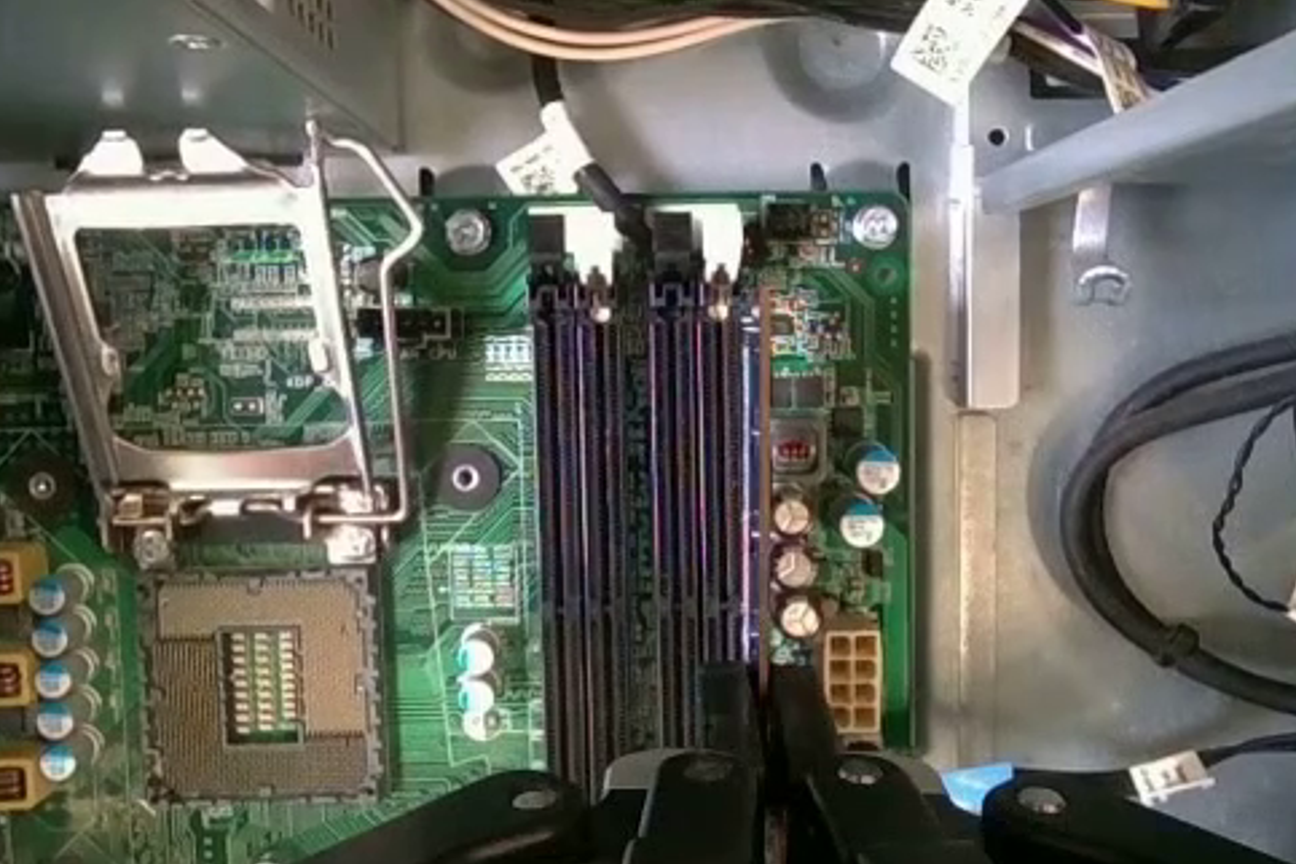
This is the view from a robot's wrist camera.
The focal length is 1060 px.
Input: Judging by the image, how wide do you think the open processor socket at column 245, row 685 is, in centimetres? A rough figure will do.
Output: 4 centimetres
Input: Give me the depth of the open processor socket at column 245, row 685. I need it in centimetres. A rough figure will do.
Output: 19 centimetres
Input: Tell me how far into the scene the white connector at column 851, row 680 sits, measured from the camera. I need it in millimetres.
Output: 185 millimetres
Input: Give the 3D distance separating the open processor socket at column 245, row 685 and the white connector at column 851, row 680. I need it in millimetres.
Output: 109 millimetres
